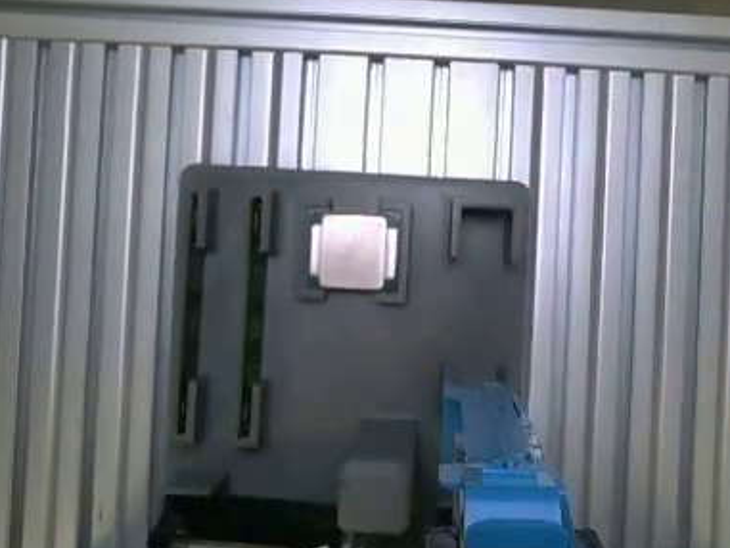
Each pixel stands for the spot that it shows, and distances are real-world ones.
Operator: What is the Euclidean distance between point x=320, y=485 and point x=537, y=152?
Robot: 23.5 cm.
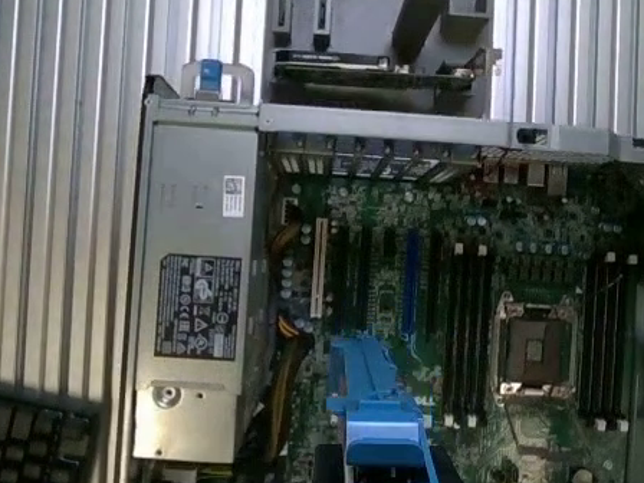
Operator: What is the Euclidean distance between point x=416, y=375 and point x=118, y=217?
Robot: 30.3 cm.
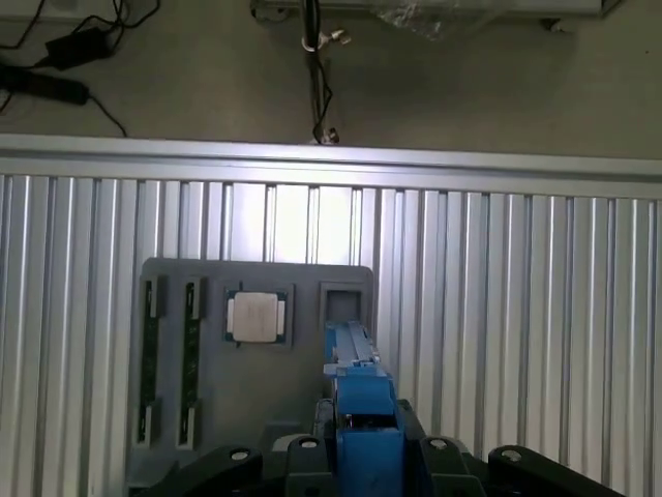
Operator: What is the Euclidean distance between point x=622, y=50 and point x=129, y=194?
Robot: 153.5 cm.
